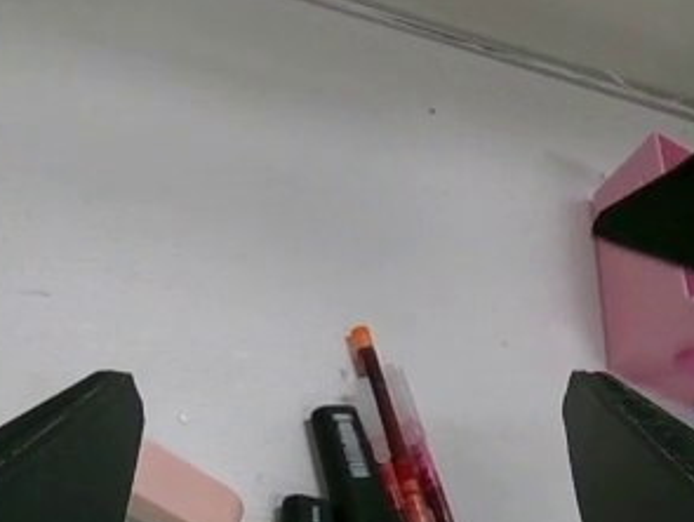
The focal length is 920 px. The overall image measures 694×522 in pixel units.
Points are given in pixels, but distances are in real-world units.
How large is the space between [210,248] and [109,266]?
0.182 ft

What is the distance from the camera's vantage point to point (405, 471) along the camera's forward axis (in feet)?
1.373

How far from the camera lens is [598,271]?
615 millimetres

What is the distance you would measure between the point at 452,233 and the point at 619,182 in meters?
0.153

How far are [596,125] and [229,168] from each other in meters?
0.374

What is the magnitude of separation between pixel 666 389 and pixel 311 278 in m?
0.245

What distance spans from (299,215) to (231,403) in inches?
5.25

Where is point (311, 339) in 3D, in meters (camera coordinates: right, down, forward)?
(-0.017, 0.039, 0.452)

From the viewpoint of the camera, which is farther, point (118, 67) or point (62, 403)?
point (118, 67)

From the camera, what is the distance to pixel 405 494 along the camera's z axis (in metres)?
0.413

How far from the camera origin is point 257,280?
1.502 feet

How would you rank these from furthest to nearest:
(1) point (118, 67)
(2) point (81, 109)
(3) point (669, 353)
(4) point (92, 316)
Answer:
(3) point (669, 353) → (1) point (118, 67) → (2) point (81, 109) → (4) point (92, 316)

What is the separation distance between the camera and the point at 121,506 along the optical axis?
0.141 meters

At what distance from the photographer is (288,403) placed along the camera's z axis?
420 millimetres

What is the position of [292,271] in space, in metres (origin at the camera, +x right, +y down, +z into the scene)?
(-0.027, 0.006, 0.475)

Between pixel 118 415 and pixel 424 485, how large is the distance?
303 millimetres

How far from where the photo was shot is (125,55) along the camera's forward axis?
0.516 metres

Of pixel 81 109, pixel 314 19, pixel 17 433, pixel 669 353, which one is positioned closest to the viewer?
pixel 17 433

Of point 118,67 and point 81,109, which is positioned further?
point 118,67

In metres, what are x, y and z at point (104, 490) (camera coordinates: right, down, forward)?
(-0.035, 0.033, 0.132)

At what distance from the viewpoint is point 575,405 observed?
14.9 cm

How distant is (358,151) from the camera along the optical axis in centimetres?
56.6

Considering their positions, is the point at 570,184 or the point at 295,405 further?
the point at 570,184
